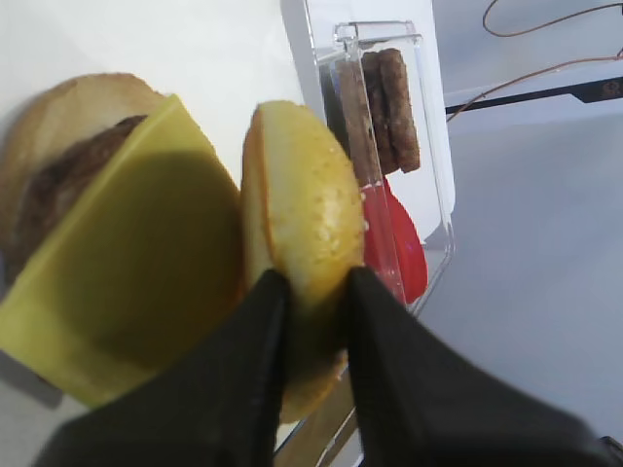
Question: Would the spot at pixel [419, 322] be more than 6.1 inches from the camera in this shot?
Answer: no

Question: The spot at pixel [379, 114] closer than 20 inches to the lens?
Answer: yes

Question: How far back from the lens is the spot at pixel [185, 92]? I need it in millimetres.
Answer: approx. 209 millimetres

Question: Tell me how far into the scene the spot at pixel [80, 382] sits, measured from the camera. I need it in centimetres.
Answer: approx. 13 centimetres

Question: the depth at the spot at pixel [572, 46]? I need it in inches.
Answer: approx. 44 inches

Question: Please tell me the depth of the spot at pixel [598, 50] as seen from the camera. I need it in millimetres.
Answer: approx. 1098 millimetres

